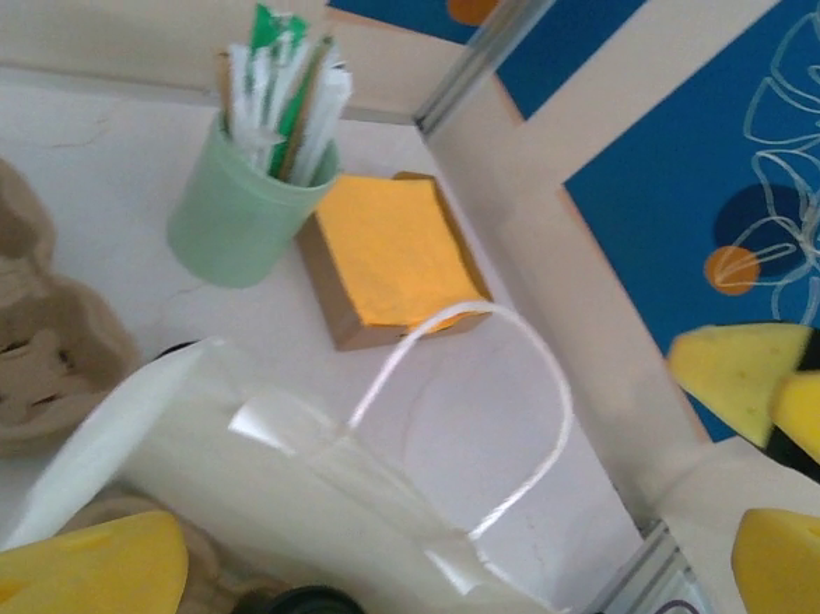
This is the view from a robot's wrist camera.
**By how much, and which way, is the green tumbler off to the side of the gripper?**
My estimate is 0.186 meters left.

**The green tumbler: how far in front of the fingers, along the direction the hand points?**
0.388 meters or so.

